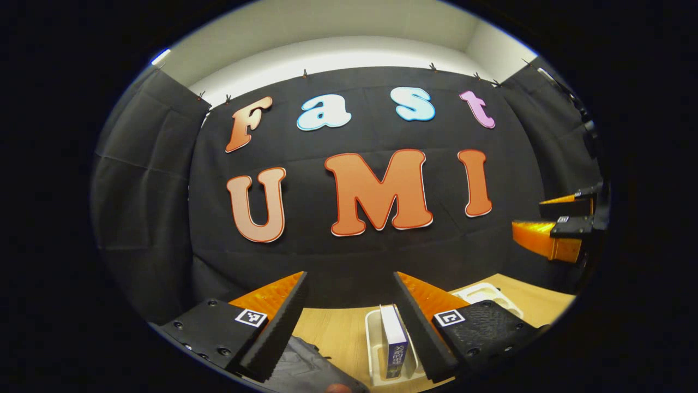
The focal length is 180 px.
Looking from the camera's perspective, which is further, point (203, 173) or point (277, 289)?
point (203, 173)

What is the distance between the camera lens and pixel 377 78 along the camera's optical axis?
537 mm

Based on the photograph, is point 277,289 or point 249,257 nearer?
point 277,289

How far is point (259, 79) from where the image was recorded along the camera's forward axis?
0.635 meters

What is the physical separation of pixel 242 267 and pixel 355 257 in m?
0.434

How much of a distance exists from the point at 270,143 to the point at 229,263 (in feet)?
1.797

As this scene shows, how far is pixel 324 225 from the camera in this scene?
509 millimetres

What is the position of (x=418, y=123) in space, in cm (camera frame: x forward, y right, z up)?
(50.5, 23.9, 29.5)

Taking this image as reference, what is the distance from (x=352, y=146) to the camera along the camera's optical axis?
517 mm

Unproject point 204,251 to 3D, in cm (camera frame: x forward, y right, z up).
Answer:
(54.7, -63.5, -26.2)

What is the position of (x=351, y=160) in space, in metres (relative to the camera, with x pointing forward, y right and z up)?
(0.503, 0.012, 0.131)

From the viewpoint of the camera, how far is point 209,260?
542 millimetres

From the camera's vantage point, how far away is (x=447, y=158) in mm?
491

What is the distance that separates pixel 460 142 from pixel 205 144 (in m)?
1.084

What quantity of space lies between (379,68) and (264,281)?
1.082m

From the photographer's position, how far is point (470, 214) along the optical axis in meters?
0.475

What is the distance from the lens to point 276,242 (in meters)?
0.521

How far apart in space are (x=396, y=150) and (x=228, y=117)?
0.759m

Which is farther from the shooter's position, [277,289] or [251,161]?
[251,161]

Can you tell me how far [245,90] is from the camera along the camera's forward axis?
635 millimetres

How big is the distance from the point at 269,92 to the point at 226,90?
43.9 centimetres
